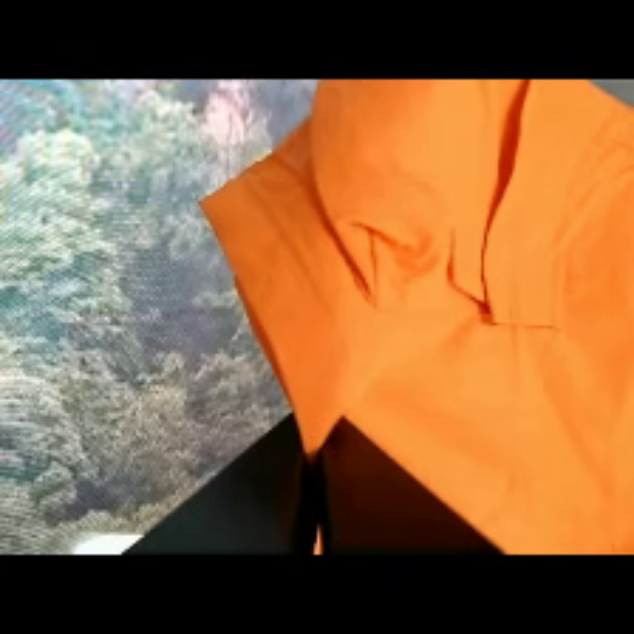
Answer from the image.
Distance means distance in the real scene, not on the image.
d(the spot at pixel <97, 264>, the spot at pixel <89, 397>): 4.6 centimeters.
straight-line distance the spot at pixel <41, 454> to the spot at pixel <120, 213>: 8.6 centimeters.
viewer distance to the spot at pixel <210, 309>: 24.2 centimeters.
sensor-to-spot at pixel <89, 397> distance: 23.2 centimeters.
depth of the spot at pixel <120, 213>: 21.7 centimeters.
the spot at pixel <97, 264> depth: 21.9 centimeters.
